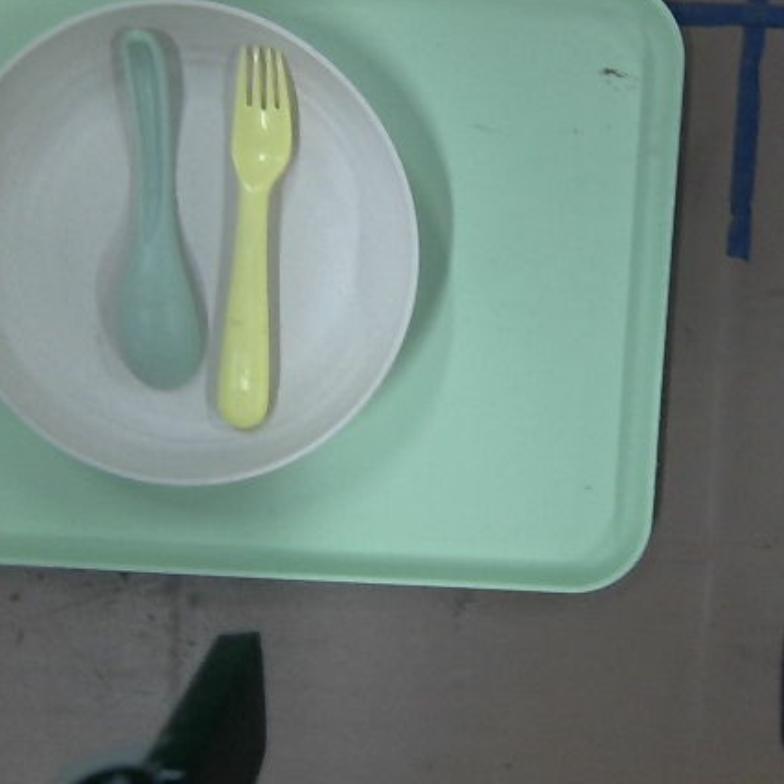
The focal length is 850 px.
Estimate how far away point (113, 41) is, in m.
0.356
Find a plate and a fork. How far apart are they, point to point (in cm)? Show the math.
Plate: pixel (35, 181), depth ≈ 37.1 cm
Fork: pixel (260, 138), depth ≈ 36.3 cm
Offset across the image ≈ 10.1 cm
Depth offset = 37.1 − 36.3 = 0.8 cm
Straight-line distance = √(offset across the image² + depth offset²) = √(10.1² + 0.8²) = 10.1 cm
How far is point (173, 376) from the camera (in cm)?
38.0
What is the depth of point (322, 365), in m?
0.381
